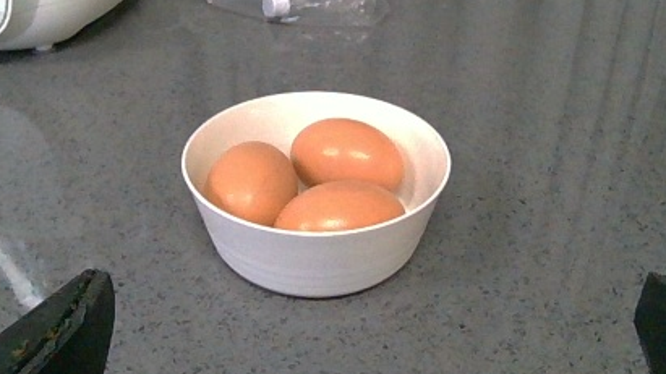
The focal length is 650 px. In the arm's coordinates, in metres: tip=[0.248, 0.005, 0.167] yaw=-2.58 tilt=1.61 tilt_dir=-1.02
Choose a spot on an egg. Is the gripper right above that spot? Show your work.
Egg: at (341, 204)
Where the gripper would land: below the image
Offset right in the image ≈ 0.001 m
Offset up in the image ≈ 0.137 m
Image right, in the arm's axes = (cos(yaw), sin(yaw)) = (cos(-2.58), sin(-2.58)) = (-0.846, -0.533)
Image up, in the arm's axes = (-sin(yaw), cos(yaw)) = (0.533, -0.846)
Move = offset right × image right + offset up × image up = 0.001 × (-0.846, -0.533) + 0.137 × (0.533, -0.846) = (0.072, -0.116) m
Target = tip + move = (0.248, 0.005) + (0.072, -0.116) = (0.320, -0.111) m
Length of the move = √(0.072² + (-0.116)²) = 0.137 m
Lined up (within 0.02 m)? 0.137 ≥ 0.02, so no
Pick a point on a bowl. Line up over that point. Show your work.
Bowl: at (302, 264)
Where the gripper would land: below the image
Offset right in the image ≈ -0.014 m
Offset up in the image ≈ 0.120 m
Image right, in the arm's axes = (cos(yaw), sin(yaw)) = (cos(-2.58), sin(-2.58)) = (-0.846, -0.533)
Image up, in the arm's axes = (-sin(yaw), cos(yaw)) = (0.533, -0.846)
Move = offset right × image right + offset up × image up = -0.014 × (-0.846, -0.533) + 0.120 × (0.533, -0.846) = (0.076, -0.094) m
Target = tip + move = (0.248, 0.005) + (0.076, -0.094) = (0.324, -0.089) m
Length of the move = √(0.076² + (-0.094)²) = 0.121 m
Lined up already (within 0.02 m)? 0.121 ≥ 0.02, so no
